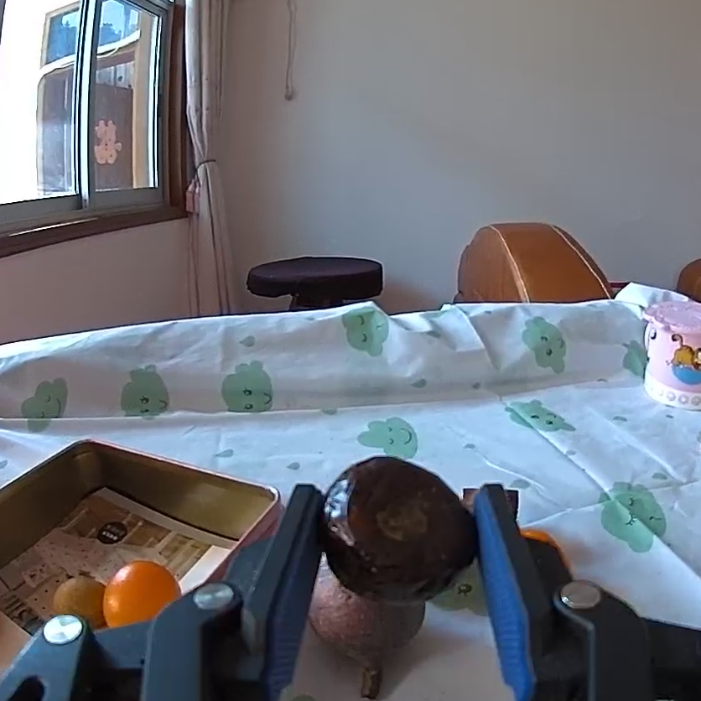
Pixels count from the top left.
| the dark brown round fruit at (396,538)_width | 3.4 cm |
| Distance (the dark brown round fruit at (396,538), the pink tin at (689,338)) | 40.9 cm |
| farthest of the pink tin at (689,338) and the dark brown round fruit at (396,538) | the pink tin |
| the orange at (140,588) depth estimate | 18.3 cm |
